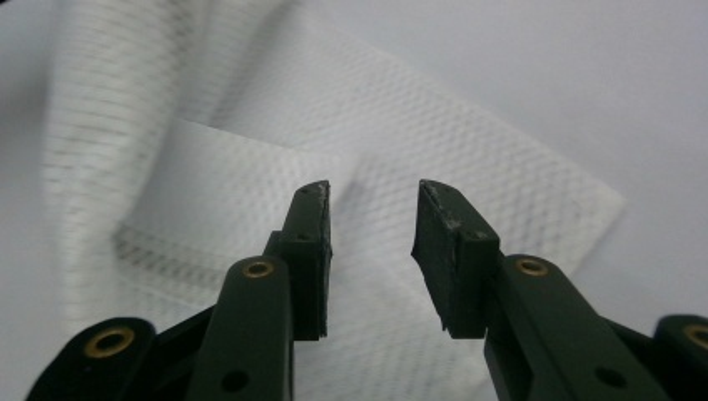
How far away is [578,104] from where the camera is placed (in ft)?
0.62

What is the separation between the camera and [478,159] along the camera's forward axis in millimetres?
185

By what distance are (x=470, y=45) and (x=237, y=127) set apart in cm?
15.3

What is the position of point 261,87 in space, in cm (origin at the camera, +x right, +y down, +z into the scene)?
(-6.1, -7.5, 24.1)

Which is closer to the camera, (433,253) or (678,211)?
(433,253)

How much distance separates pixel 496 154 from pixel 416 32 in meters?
0.11

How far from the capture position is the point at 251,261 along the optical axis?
0.07m

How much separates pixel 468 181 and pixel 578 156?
5.4 cm

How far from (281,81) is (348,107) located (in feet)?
0.18

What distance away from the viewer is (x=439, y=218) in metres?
0.09

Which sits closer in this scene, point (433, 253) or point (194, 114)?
point (433, 253)

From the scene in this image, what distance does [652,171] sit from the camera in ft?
0.54

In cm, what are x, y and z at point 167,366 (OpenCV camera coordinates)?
(-3.2, 2.8, 6.1)

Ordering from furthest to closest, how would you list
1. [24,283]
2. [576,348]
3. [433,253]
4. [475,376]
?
[24,283] → [475,376] → [433,253] → [576,348]

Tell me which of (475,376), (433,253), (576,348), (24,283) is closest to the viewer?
(576,348)

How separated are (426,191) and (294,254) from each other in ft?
0.13

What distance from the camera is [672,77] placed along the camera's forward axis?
18.6 centimetres

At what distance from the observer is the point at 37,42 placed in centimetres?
32.7

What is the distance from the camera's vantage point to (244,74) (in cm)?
25.0

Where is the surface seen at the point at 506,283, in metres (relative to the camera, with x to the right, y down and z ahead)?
(0.029, 0.016, 0.068)

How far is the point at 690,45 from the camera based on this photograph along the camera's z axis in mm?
194

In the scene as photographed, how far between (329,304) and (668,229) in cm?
14.8
